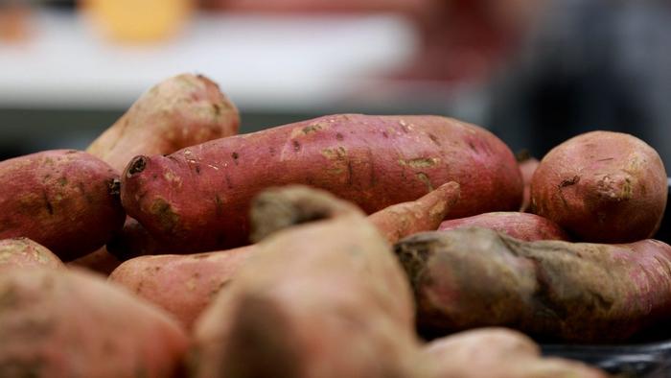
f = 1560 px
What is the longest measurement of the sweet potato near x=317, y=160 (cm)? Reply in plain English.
It measures roughly 19.3 cm.
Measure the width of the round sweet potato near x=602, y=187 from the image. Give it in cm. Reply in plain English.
Best guess: 6.6 cm.
